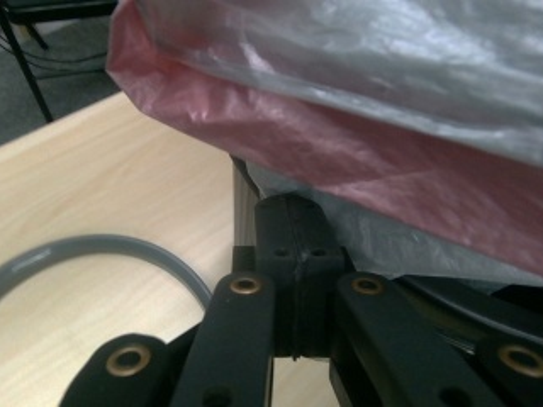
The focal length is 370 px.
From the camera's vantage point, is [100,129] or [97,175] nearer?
[97,175]

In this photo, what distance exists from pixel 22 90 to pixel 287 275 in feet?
4.881

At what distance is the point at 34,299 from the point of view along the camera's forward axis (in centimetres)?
32.4

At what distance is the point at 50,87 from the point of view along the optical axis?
1234 mm

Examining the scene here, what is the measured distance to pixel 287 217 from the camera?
99 mm

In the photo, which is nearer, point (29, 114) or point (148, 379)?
point (148, 379)

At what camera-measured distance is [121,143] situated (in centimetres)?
42.1

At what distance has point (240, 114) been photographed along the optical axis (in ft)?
0.300

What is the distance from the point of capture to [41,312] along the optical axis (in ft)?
1.049

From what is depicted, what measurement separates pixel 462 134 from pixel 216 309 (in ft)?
0.209

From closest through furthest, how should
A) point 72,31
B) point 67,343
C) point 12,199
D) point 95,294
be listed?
point 67,343 < point 95,294 < point 12,199 < point 72,31

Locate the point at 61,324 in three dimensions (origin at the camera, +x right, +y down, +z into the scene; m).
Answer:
(-0.189, 0.109, 0.318)

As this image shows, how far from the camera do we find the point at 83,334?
317 mm

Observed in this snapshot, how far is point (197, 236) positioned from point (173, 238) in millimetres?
24

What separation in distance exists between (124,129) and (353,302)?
0.423m

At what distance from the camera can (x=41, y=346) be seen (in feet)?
1.006

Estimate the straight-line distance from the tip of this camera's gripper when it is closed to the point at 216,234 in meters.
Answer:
0.280

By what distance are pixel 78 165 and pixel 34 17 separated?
0.751 m

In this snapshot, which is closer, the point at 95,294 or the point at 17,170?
the point at 95,294

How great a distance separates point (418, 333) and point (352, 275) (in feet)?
0.064

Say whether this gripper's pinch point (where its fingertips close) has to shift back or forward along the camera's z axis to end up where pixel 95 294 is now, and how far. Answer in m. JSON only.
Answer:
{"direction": "forward", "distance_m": 0.223}

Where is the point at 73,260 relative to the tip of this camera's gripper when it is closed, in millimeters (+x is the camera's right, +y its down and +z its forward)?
(-197, 49, 234)

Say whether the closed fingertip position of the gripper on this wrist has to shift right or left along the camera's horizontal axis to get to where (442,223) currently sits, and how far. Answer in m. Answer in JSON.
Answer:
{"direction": "right", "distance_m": 0.039}

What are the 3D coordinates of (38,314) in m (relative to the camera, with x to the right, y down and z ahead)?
(-0.212, 0.101, 0.319)

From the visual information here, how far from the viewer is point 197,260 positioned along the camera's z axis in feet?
1.208

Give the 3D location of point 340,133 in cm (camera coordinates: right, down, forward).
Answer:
(1.6, -1.7, 9.0)

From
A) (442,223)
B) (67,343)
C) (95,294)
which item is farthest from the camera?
(95,294)
